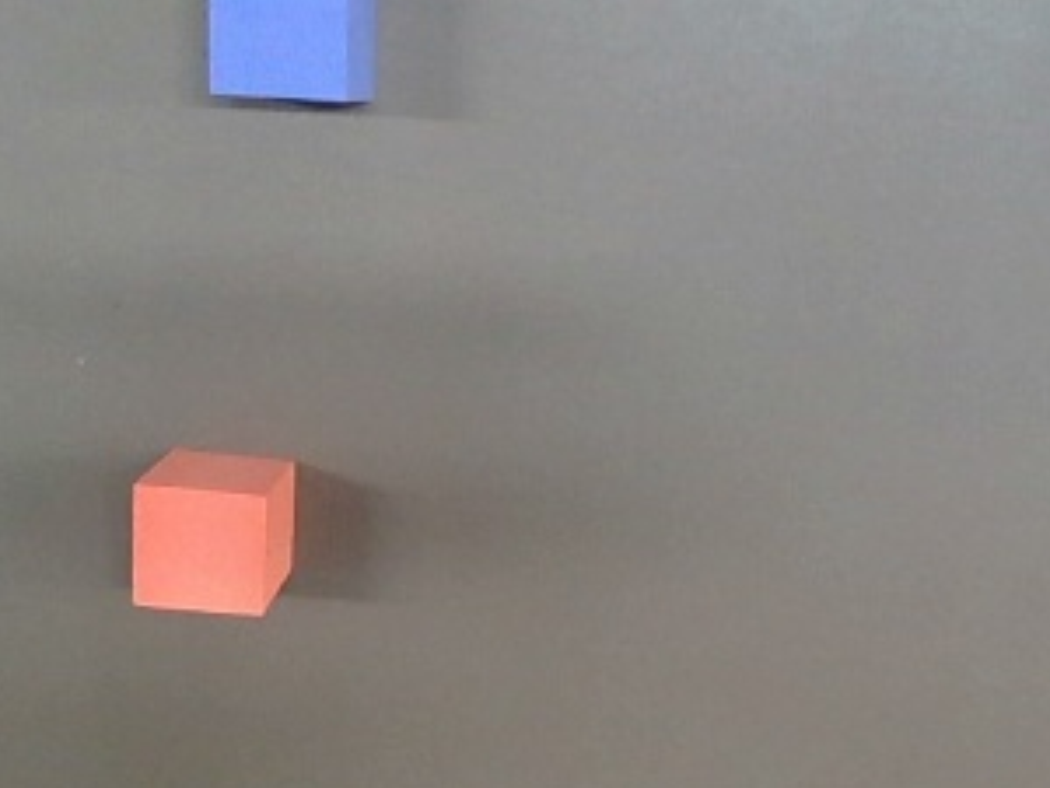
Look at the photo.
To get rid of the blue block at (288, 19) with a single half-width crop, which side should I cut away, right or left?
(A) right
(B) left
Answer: (B) left
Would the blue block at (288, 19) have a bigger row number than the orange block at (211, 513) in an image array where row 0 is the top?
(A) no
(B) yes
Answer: (A) no
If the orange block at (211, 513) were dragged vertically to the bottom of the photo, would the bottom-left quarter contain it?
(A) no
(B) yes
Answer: (B) yes
